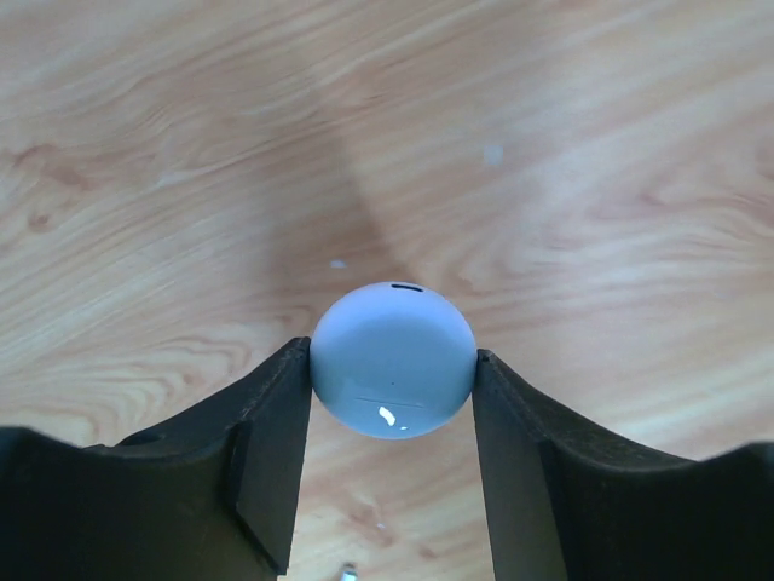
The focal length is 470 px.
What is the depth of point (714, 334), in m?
0.181
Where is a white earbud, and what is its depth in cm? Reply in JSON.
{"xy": [393, 345], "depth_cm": 12.5}
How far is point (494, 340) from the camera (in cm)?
17.9
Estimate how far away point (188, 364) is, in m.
0.178
